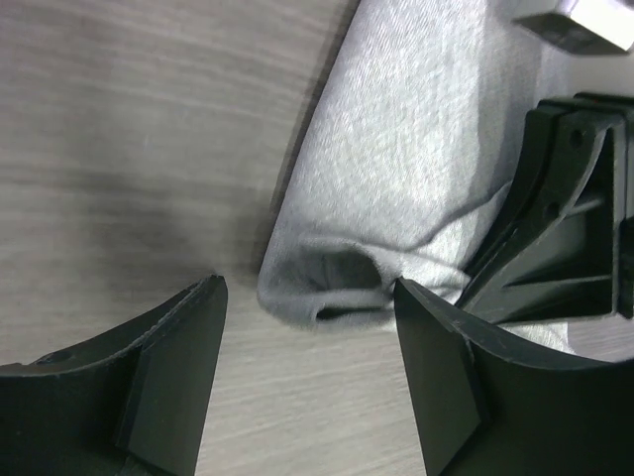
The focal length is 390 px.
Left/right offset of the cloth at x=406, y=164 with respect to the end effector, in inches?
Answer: I'd say 1.8 in to the right.
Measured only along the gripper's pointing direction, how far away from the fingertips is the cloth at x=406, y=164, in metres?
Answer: Still 0.063 m.
